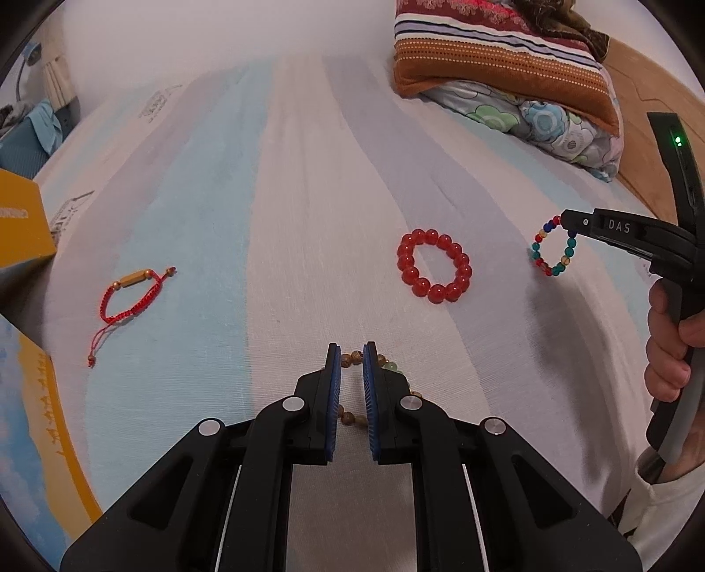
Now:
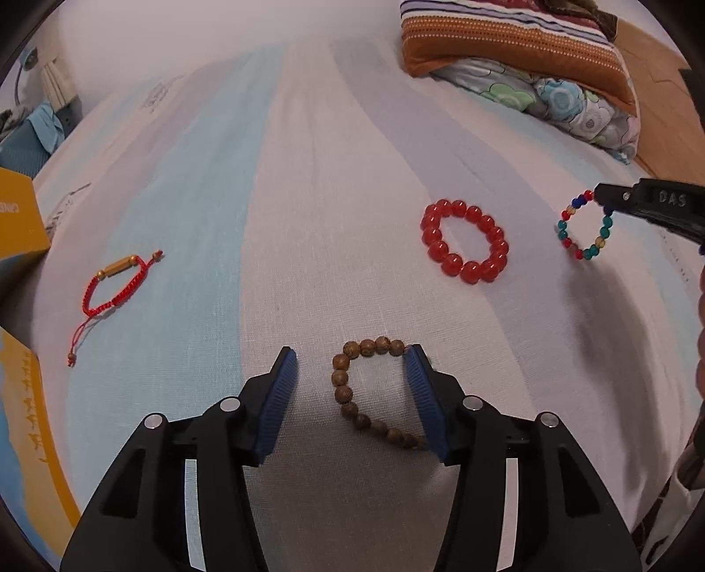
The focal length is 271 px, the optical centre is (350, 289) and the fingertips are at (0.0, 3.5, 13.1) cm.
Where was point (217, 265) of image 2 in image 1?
[225, 281]
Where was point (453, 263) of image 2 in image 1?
[422, 286]
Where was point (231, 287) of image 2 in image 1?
[238, 301]
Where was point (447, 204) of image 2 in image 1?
[421, 233]
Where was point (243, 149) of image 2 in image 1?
[241, 170]
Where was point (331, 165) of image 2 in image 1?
[321, 191]
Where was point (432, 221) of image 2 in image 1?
[407, 249]
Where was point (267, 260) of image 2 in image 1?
[268, 279]
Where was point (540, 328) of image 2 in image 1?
[498, 339]
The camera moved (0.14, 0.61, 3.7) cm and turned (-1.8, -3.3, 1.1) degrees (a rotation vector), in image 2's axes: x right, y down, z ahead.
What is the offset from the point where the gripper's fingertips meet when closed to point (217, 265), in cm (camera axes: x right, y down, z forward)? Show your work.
Match in image 1: (225, 281)
Lens distortion: small
With the camera's turn undone = (225, 281) rotated by (1.8, 3.3, -1.1) degrees = (243, 275)
Disparity in x = 243 − 217 = 26 px
Pixels from centre = 243 − 350 = -107 px
Depth = (focal length × move right − pixels from centre × move ahead) / disparity = (271 × 0.14 − (-107) × 3.7) / 26 = (37.94 − (-395.9)) / 26 = 433.84 / 26 = 16.7 cm
Right of the camera ≈ -9.0 cm
Down from the camera ≈ -1.6 cm
Offset = (right, down, depth) − fingertips = (-9.0, -1.6, 16.7) − (0.0, 3.5, 13.1) = (-9.0, -5.1, 3.6) cm
Between the fingers? no
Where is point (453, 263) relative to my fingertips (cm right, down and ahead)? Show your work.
Match in image 1: (422, 286)
Lens distortion: too large to triangulate
Depth ≈ 16.4 cm
Right of the camera ≈ 6.6 cm
Down from the camera ≈ -1.6 cm
Offset = (right, down, depth) − fingertips = (6.6, -1.6, 16.4) − (0.0, 3.5, 13.1) = (6.6, -5.1, 3.3) cm
Between the fingers? no
